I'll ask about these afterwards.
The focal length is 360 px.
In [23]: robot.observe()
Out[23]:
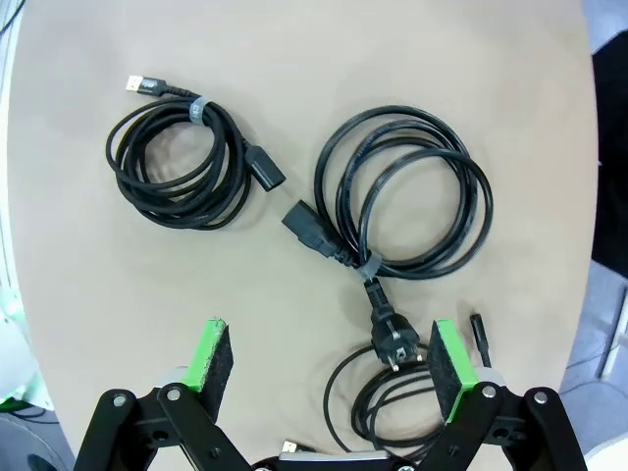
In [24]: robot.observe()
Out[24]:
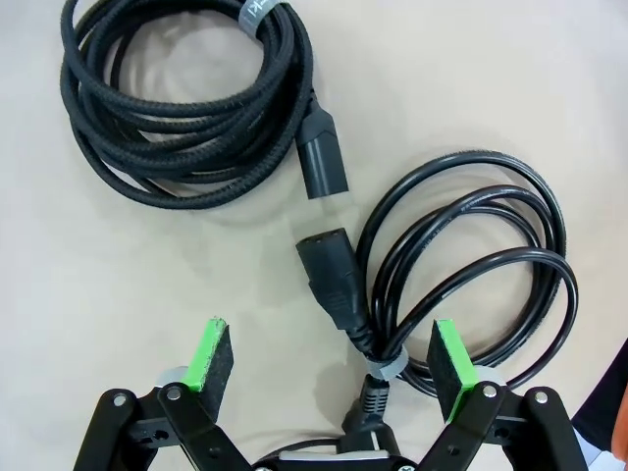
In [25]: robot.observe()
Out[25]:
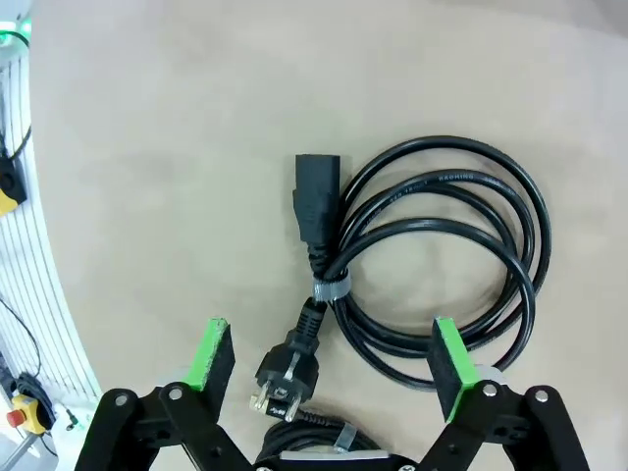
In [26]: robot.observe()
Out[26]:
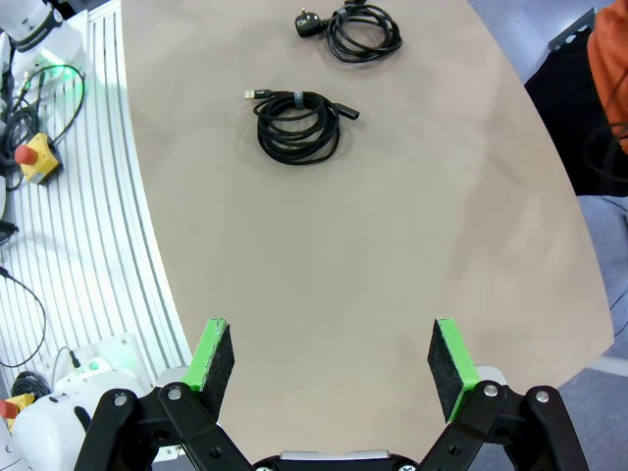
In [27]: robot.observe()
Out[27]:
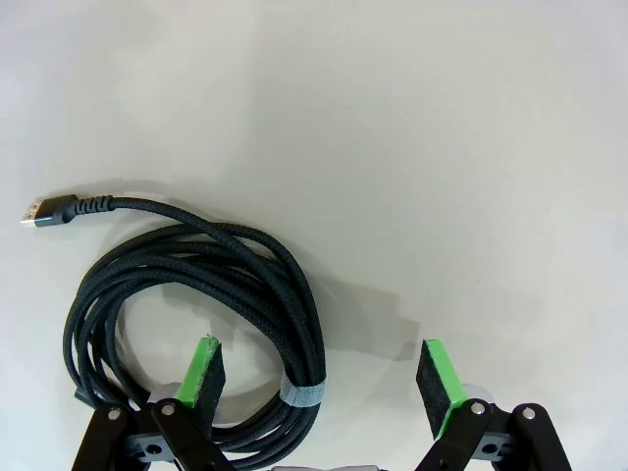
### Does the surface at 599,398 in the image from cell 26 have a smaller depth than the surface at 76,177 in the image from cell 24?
no

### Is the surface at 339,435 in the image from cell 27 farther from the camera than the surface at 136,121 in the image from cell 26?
no

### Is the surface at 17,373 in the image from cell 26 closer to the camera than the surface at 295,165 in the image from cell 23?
no

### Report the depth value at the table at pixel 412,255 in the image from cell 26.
17.1 inches

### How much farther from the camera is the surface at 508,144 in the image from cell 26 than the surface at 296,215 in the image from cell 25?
10.9 inches

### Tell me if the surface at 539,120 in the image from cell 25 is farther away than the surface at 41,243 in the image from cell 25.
no

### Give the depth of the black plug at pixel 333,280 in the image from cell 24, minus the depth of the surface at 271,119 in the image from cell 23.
-4.3 inches

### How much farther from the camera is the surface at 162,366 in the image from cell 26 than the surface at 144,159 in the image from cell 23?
11.3 inches

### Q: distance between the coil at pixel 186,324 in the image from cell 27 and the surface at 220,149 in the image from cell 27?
3.2 inches

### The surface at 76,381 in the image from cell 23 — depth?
12.3 inches

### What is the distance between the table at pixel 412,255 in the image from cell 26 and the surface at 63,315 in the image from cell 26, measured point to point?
24.9 inches

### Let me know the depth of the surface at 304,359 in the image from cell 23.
11.8 inches

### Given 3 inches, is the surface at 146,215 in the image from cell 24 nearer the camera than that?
no

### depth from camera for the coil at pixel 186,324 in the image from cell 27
6.1 inches

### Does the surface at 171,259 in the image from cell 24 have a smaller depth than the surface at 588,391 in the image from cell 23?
yes

